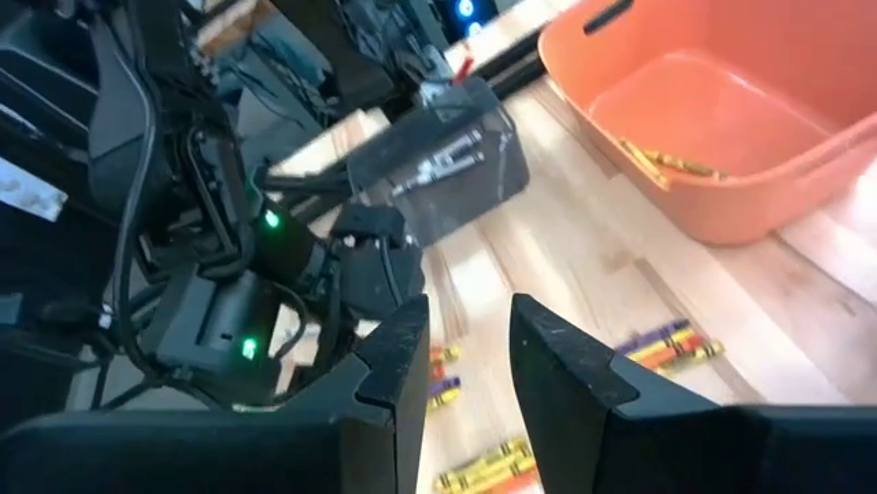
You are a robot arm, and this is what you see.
Would you need to slide right to line up with the purple crayon at pixel [659, 334]? Yep.
Forward gap along the gripper's axis between gripper tips and the purple crayon at pixel [659, 334], in metres? Roughly is fine. 0.22 metres.
How far above or below the gripper's pointing line does the purple crayon at pixel [659, 334] sit in the in-hand camera, in metres? Roughly is fine. Down: 0.14 metres.
